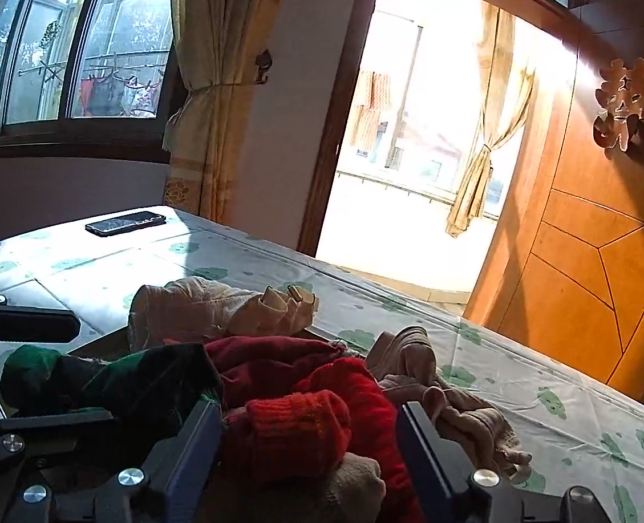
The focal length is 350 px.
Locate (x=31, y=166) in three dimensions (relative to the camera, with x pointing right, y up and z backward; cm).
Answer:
(-127.8, 49.4, -113.3)

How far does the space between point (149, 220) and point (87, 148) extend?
2.785ft

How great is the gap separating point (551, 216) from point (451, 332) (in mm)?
797

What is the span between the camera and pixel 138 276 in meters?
0.419

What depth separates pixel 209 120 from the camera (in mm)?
1071

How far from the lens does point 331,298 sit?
1.635 ft

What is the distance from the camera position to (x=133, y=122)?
3.853 ft

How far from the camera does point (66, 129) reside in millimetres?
1171

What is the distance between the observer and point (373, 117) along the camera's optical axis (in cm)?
268.5

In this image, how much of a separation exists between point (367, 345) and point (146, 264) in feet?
1.063

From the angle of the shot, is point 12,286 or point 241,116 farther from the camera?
point 241,116

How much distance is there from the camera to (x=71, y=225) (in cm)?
54.4

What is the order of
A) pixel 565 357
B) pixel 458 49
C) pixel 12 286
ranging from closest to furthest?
1. pixel 12 286
2. pixel 565 357
3. pixel 458 49

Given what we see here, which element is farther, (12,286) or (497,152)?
(497,152)

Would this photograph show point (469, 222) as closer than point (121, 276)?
No

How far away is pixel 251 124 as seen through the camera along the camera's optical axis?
1155mm

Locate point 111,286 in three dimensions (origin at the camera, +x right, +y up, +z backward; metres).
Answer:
(-0.257, -0.022, -0.375)

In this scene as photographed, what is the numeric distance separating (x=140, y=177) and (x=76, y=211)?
1.165ft

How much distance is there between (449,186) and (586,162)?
6.642 ft

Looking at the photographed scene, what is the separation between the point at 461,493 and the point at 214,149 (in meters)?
1.190

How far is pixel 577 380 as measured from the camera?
44.7 cm

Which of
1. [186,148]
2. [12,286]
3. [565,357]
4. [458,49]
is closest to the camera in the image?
[12,286]

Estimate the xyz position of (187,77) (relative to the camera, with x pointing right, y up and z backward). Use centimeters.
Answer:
(-44.0, 64.6, -101.7)
